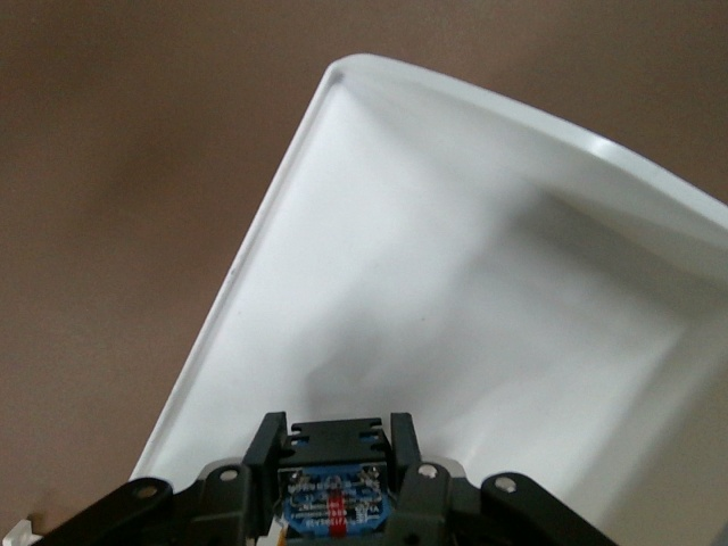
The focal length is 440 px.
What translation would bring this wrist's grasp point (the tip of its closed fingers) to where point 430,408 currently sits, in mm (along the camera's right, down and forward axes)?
(37, -5, 16)

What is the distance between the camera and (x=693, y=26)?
348 millimetres

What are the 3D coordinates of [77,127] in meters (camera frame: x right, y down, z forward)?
(-0.229, -0.116, 0.345)

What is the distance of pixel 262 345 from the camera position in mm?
168

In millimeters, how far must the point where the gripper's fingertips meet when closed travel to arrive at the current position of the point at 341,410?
18

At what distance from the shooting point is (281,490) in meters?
0.127

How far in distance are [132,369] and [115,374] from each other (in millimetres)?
16

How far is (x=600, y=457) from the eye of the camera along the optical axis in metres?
0.181

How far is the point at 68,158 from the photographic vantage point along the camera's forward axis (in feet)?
1.146

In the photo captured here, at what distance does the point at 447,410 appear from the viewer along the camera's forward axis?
18.0 centimetres

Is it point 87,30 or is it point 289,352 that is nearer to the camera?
point 289,352

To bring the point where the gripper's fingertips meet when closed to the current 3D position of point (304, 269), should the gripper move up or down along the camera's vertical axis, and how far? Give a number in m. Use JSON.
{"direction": "up", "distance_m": 0.062}

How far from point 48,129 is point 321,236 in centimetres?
31.6

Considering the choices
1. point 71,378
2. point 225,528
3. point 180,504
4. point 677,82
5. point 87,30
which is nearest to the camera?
point 225,528

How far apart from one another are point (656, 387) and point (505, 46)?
0.286m

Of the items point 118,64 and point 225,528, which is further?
point 118,64

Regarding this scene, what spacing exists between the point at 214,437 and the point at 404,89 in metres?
0.145

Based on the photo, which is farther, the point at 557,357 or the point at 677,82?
the point at 677,82

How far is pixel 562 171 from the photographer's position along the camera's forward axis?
0.413 ft

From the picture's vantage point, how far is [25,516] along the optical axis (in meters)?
0.405

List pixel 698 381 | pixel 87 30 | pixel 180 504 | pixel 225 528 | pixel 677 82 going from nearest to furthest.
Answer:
pixel 225 528
pixel 180 504
pixel 698 381
pixel 87 30
pixel 677 82

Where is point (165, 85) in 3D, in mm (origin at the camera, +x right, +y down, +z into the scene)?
(-158, -148, 342)

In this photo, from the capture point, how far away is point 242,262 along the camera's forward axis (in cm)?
15.8

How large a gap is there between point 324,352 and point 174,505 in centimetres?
7.6

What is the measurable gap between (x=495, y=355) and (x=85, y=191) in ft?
1.137

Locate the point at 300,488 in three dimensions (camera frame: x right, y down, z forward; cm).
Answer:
(-1.9, 6.2, 12.7)

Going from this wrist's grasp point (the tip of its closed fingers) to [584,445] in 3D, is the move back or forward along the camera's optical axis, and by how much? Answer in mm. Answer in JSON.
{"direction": "forward", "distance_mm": 19}
